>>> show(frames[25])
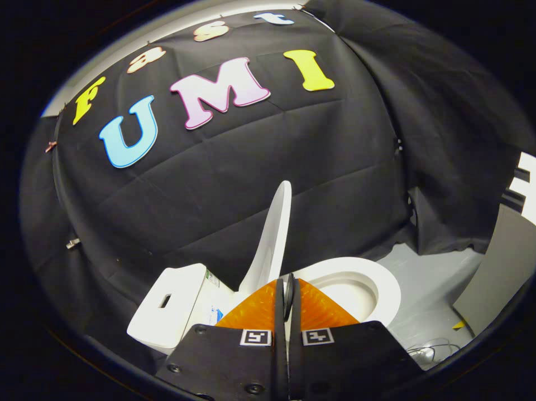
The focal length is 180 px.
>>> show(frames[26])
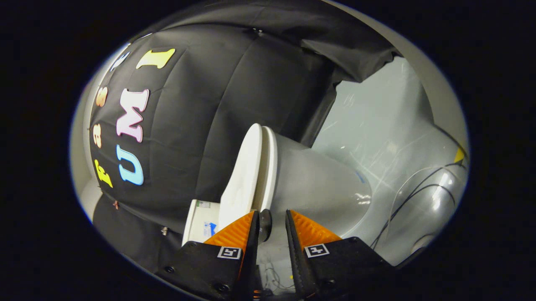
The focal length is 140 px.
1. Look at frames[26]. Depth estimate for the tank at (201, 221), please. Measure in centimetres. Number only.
44.8
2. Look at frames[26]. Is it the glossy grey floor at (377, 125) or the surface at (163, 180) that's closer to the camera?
glossy grey floor at (377, 125)
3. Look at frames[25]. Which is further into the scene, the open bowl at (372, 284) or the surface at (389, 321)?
open bowl at (372, 284)
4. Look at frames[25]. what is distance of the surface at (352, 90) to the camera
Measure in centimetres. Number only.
64.9
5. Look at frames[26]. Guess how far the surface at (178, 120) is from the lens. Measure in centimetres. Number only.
57.5
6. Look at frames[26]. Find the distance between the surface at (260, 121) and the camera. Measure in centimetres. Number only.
68.3
